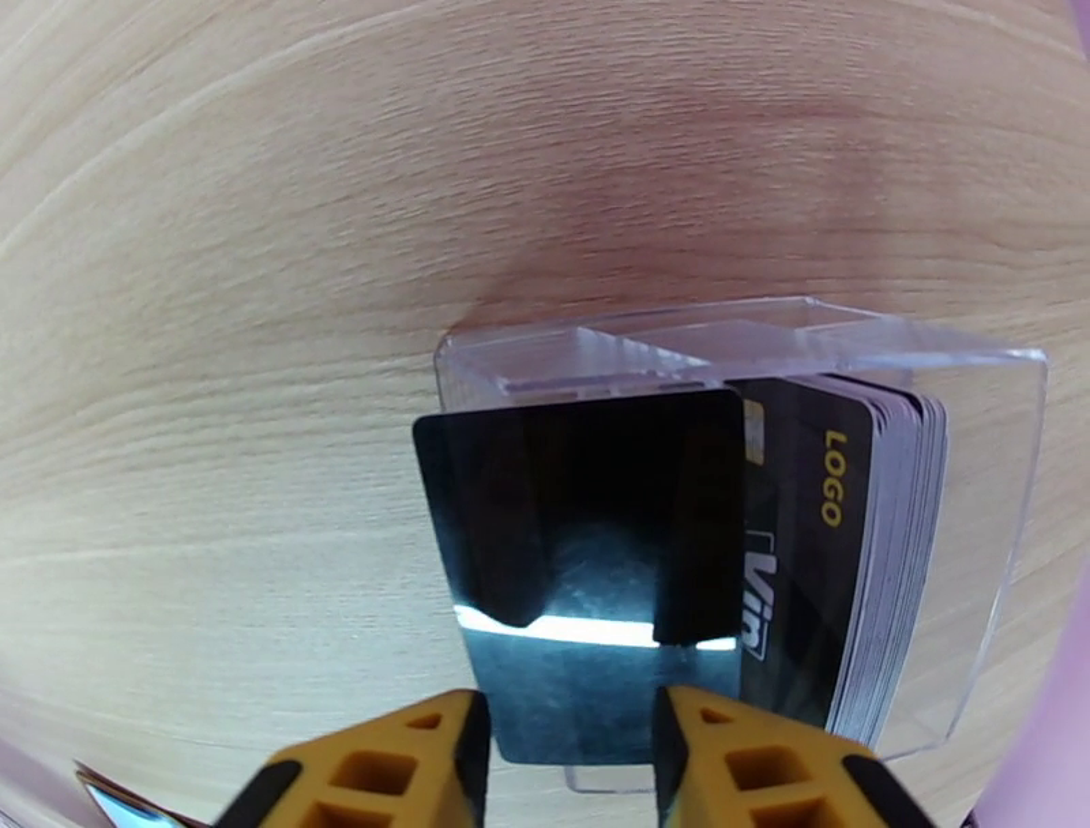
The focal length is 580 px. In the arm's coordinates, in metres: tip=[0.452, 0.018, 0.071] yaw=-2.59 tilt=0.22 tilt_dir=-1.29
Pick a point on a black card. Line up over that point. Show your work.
Black card: at (586, 545)
Going straight down, the gripper lands at: (572, 661)
Offset right in the image: about 0.002 m
Offset up in the image: about 0.027 m
Image right, in the arm's axes = (cos(yaw), sin(yaw)) = (cos(-2.59), sin(-2.59)) = (-0.852, -0.524)
Image up, in the arm's axes = (-sin(yaw), cos(yaw)) = (0.524, -0.852)
Move = offset right * image right + offset up * image up = 0.002 * (-0.852, -0.524) + 0.027 * (0.524, -0.852) = (0.012, -0.024) m
Target = tip + move = (0.452, 0.018) + (0.012, -0.024) = (0.464, -0.006) m
Distance to move = sqrt(0.012^2 + (-0.024)^2) = 0.027 m
Lined up before moving (within 0.02 m)? 0.027 >= 0.02, so no
